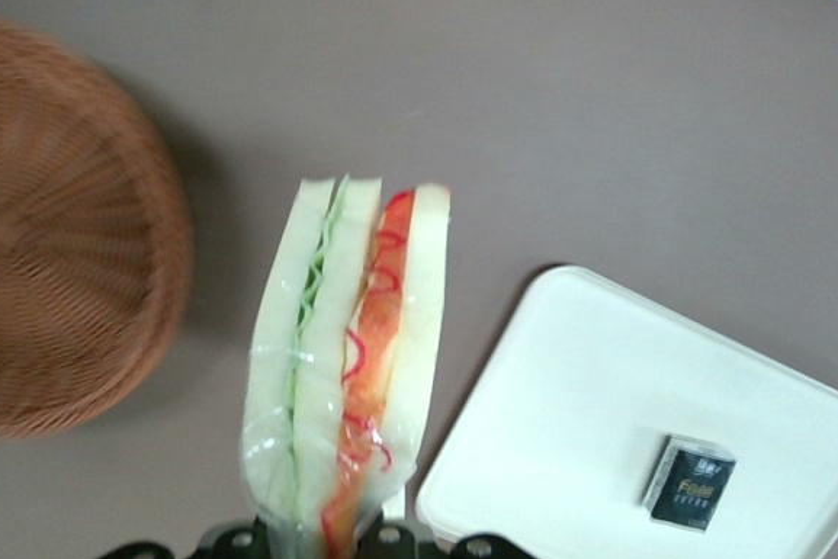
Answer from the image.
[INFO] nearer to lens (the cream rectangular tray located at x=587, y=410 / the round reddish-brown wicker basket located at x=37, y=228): the round reddish-brown wicker basket
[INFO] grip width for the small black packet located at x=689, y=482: 6 cm
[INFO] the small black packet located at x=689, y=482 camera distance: 49 cm
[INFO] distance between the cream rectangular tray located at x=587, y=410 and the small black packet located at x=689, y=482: 11 cm
